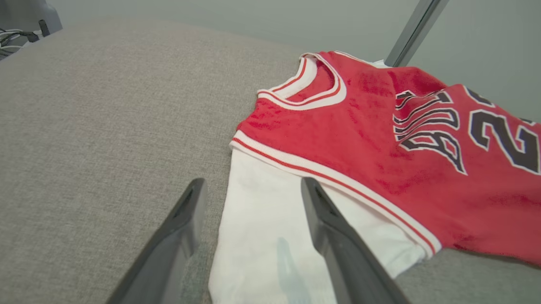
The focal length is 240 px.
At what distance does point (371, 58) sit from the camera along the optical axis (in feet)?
2.234

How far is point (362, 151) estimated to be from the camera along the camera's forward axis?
19.7cm

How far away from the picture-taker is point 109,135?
175mm

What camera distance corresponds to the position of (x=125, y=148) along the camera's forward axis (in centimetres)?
17.0

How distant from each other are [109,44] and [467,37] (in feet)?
2.639

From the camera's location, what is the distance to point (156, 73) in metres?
0.245

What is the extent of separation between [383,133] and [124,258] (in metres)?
0.226

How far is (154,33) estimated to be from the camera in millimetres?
325

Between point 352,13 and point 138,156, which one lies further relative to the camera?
point 352,13

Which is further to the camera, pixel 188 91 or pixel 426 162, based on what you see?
pixel 188 91

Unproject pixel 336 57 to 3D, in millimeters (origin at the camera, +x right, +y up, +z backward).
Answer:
(95, 135, -353)

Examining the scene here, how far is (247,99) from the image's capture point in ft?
0.781

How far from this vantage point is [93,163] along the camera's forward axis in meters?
0.157

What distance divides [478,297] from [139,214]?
0.226m

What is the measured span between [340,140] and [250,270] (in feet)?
0.421

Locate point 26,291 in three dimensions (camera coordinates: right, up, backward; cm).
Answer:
(-12.4, -7.1, -10.4)

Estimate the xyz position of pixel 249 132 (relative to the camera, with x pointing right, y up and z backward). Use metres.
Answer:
(-0.017, 0.015, -0.189)

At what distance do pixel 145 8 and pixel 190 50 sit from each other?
1.564ft

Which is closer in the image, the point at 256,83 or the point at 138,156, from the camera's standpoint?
the point at 138,156

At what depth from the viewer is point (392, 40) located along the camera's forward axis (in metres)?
0.647

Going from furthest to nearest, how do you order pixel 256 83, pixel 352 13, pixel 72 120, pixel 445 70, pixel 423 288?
pixel 445 70
pixel 352 13
pixel 256 83
pixel 72 120
pixel 423 288

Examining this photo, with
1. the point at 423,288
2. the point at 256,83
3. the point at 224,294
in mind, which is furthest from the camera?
the point at 256,83

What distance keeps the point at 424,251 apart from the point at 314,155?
9.5cm
